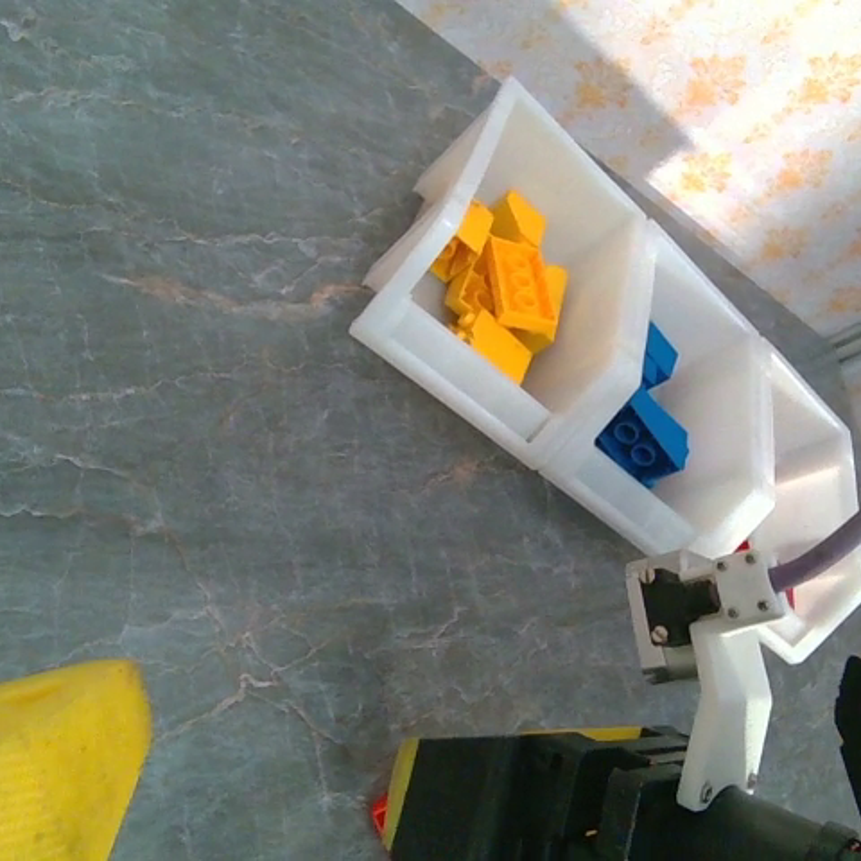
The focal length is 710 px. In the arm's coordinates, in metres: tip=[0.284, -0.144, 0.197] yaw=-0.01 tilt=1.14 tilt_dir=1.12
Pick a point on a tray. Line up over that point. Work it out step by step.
Tray: pixel (443, 368)
Going straight down, the gripper lands at: (86, 769)
Error right in the picture: about 0.103 m
Error up in the picture: about 0.174 m
Picture right, in the arm's axes = (cos(yaw), sin(yaw)) = (cos(-0.01), sin(-0.01)) = (1.000, -0.010)
Picture up, in the arm's axes = (-sin(yaw), cos(yaw)) = (0.010, 1.000)
Move = error right * picture right + error up * picture up = 0.103 * (1.000, -0.010) + 0.174 * (0.010, 1.000) = (0.105, 0.173) m
New position = tip + move = (0.284, -0.144) + (0.105, 0.173) = (0.389, 0.029) m
Distance to move = sqrt(0.105^2 + 0.173^2) = 0.202 m
Lined up before the move (within 0.02 m)? 0.202 >= 0.02, so no
